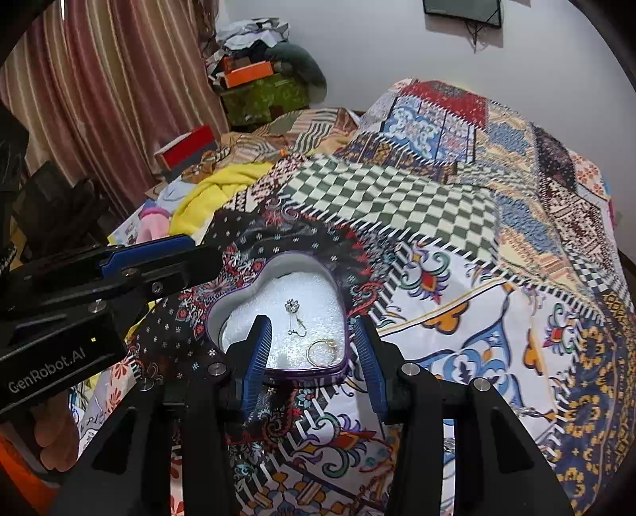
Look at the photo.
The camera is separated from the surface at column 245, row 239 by 9.6 in.
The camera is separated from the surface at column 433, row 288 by 7.1 in.
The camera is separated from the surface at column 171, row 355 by 7.5 in.
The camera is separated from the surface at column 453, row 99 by 17.9 in.
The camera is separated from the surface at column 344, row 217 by 9.8 in.
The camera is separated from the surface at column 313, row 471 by 4.5 in.
